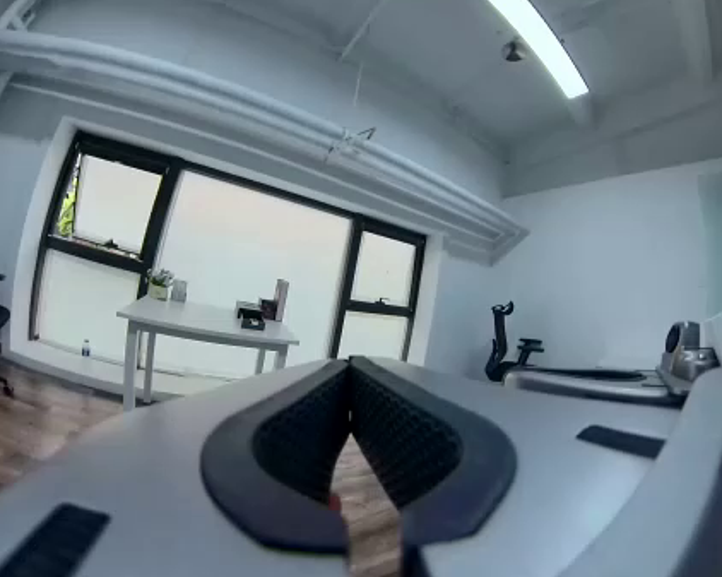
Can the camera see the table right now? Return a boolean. true
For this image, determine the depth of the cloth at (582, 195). I don't see any cloth in this image.
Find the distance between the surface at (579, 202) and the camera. about 2.34 m
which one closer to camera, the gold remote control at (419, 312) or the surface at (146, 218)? I'd need a view that shows the gold remote control, and this one doesn't.
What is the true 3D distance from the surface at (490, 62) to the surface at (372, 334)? about 2.99 m
